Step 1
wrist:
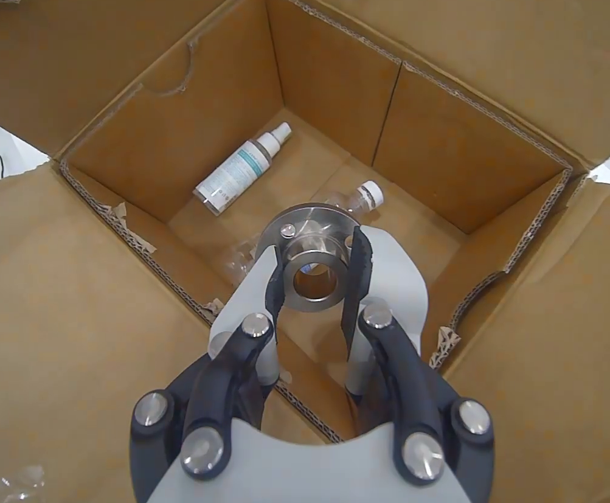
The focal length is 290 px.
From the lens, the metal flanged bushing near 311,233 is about thirteen centimetres away.
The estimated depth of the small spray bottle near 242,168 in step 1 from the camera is thirty-three centimetres.
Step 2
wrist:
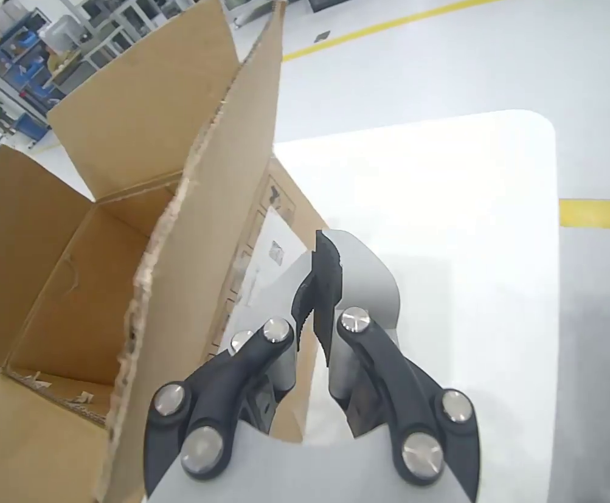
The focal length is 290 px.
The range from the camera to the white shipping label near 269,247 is twenty-five centimetres.
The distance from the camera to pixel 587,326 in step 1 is twelve centimetres.
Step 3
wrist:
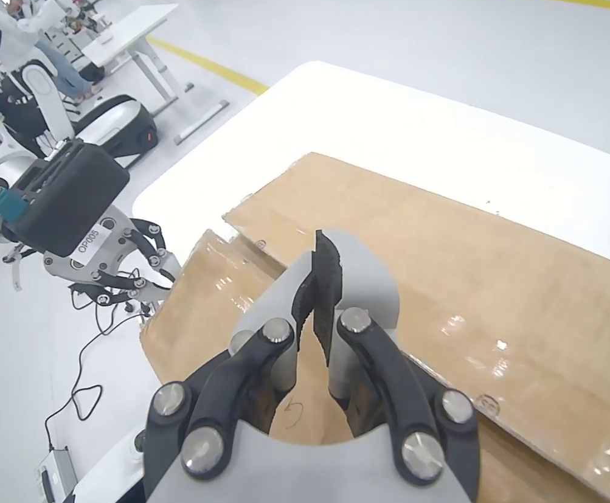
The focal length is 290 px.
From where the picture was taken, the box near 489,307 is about sixteen centimetres away.
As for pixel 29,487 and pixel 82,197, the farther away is pixel 29,487.
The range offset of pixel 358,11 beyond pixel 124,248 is one hundred eighty-two centimetres.
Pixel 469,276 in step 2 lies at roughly twenty-eight centimetres from the camera.
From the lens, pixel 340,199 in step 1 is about thirty-four centimetres away.
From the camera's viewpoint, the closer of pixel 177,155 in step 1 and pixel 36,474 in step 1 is pixel 36,474 in step 1.
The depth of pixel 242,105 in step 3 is one hundred ninety-three centimetres.
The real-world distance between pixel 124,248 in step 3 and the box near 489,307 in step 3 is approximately twenty-nine centimetres.
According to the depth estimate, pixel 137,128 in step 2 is thirty-one centimetres from the camera.
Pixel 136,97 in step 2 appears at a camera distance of twenty-nine centimetres.
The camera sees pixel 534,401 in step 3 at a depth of thirteen centimetres.
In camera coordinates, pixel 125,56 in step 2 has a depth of twenty-seven centimetres.
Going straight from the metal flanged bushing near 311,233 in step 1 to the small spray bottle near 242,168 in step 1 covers twenty-three centimetres.
